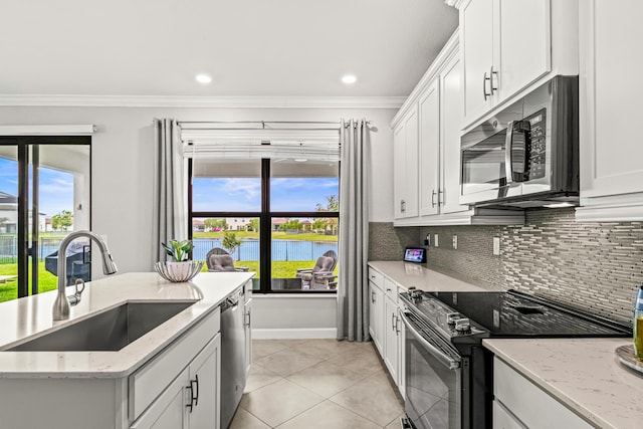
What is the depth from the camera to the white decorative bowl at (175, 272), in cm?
248.2
